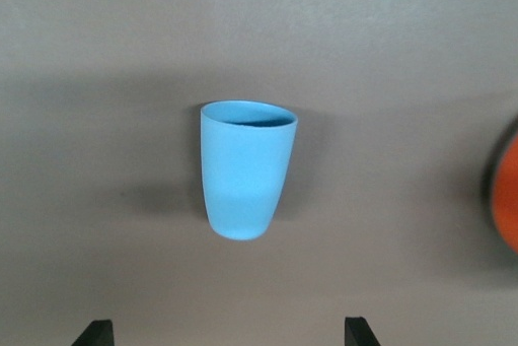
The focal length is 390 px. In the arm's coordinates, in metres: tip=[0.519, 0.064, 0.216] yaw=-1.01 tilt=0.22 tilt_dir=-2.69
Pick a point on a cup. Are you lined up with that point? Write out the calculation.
Cup: at (244, 169)
Spot straight below the gripper: (244, 194)
Offset right in the image ≈ 0.001 m
Offset up in the image ≈ 0.021 m
Image right, in the arm's axes = (cos(yaw), sin(yaw)) = (cos(-1.01), sin(-1.01)) = (0.532, -0.847)
Image up, in the arm's axes = (-sin(yaw), cos(yaw)) = (0.847, 0.532)
Move = offset right × image right + offset up × image up = 0.001 × (0.532, -0.847) + 0.021 × (0.847, 0.532) = (0.018, 0.010) m
New position = tip + move = (0.519, 0.064) + (0.018, 0.010) = (0.537, 0.074) m
Distance to move = √(0.018² + 0.010²) = 0.021 m
Lined up (within 0.02 m)? 0.021 ≥ 0.02, so no
